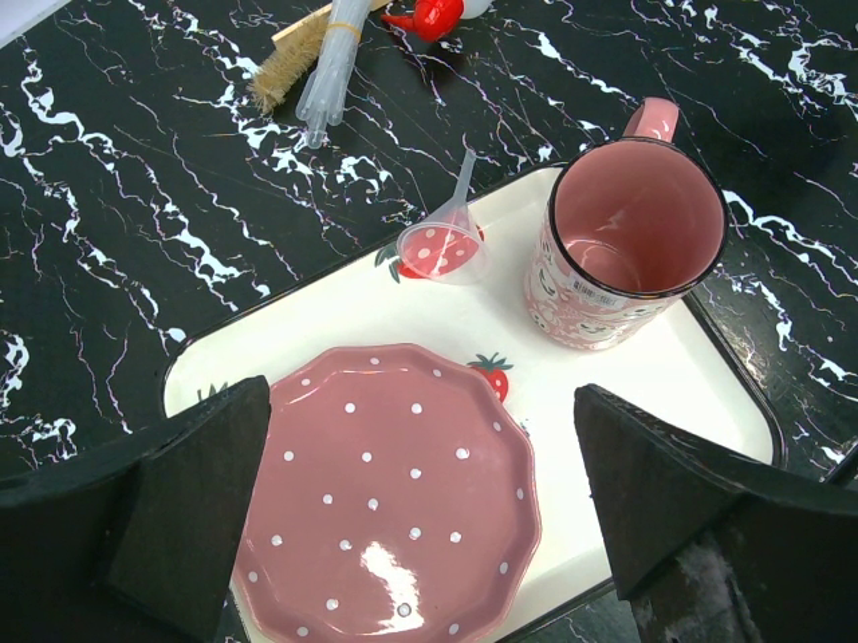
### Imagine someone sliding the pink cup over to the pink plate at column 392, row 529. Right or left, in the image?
left

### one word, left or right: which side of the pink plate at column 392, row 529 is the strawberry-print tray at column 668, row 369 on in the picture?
right

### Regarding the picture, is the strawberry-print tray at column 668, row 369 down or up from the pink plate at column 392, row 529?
up

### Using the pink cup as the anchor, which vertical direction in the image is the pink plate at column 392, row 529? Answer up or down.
down

